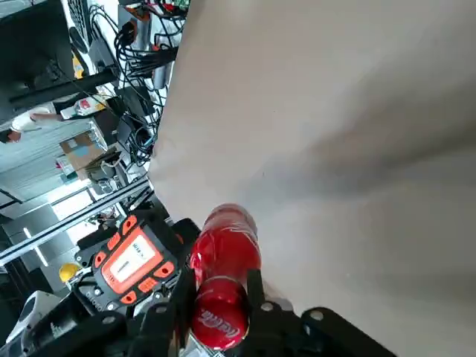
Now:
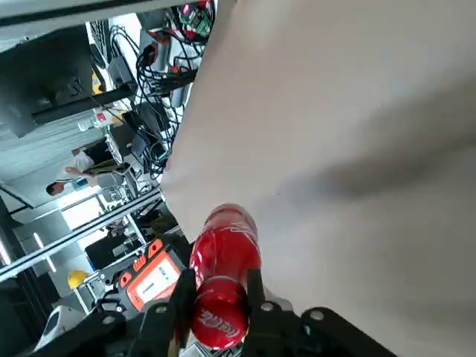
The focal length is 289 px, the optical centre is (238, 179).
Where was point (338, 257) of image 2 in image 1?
[326, 237]
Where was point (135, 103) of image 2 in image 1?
[119, 87]
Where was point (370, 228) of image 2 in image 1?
[357, 205]
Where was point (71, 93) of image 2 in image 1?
[50, 78]
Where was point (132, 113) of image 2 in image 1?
[116, 98]
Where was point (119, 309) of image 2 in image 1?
[97, 291]
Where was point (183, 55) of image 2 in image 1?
[163, 32]
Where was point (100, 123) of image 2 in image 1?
[84, 110]
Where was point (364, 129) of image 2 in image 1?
[350, 99]
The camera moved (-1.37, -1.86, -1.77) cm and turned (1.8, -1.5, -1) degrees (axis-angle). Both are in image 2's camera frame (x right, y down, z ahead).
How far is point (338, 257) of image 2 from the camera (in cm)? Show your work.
Match in image 1: (326, 237)
Lens distortion: small
Without the rotation = (326, 237) rotated by (-1.8, 1.5, 1) degrees = (334, 249)
Disparity in y = 249 - 257 = -8 px, too small to triangulate
Estimated depth ~ 48.3 cm
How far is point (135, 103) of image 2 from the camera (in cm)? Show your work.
Match in image 1: (119, 87)
Lens distortion: small
Without the rotation = (119, 87) rotated by (-1.8, 1.5, 1) degrees = (130, 96)
Disparity in y = 96 - 103 = -7 px, too small to triangulate
Estimated depth ~ 105.8 cm
